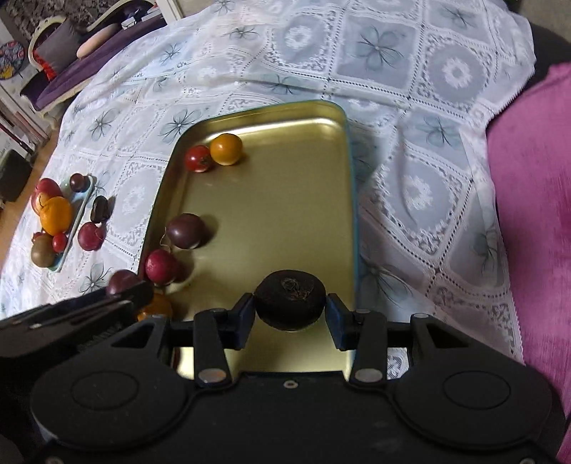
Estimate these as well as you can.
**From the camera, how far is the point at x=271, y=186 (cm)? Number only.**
28.2

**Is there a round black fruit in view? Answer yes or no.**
yes

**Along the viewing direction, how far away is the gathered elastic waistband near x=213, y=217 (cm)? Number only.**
not in view

